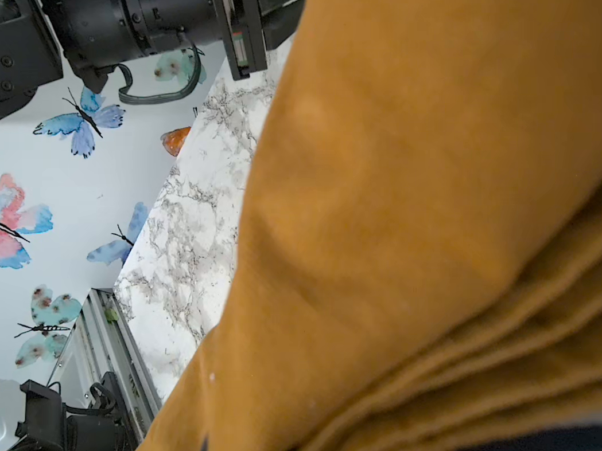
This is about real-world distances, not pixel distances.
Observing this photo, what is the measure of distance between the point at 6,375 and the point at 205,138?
558mm

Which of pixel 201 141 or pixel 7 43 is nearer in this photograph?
pixel 7 43

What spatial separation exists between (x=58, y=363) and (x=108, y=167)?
0.370 m

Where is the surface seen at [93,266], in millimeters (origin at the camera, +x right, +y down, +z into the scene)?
(-397, 73, 702)

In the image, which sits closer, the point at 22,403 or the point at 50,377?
the point at 22,403

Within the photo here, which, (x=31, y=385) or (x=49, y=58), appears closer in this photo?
(x=49, y=58)

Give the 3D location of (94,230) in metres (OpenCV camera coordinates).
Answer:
(-0.386, 0.007, 0.682)

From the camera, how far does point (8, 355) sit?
25.90 inches

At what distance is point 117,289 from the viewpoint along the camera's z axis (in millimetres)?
637

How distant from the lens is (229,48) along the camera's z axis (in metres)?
0.229

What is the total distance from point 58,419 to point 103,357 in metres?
0.178

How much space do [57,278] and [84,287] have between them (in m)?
0.051

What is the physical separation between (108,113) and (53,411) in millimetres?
444

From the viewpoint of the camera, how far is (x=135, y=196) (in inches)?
27.92

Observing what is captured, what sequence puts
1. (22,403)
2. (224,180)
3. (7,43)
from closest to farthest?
(7,43) → (22,403) → (224,180)

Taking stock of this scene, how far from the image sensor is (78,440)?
0.431 m

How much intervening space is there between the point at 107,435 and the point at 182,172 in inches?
14.01

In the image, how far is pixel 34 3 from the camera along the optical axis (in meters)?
0.189

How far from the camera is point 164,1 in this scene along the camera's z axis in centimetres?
20.5

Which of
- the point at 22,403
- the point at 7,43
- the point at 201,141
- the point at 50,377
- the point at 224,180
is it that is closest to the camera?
the point at 7,43

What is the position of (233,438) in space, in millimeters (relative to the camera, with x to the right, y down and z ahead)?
(-12, 34, 66)

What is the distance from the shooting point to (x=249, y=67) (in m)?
0.239

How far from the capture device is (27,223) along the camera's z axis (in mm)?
615
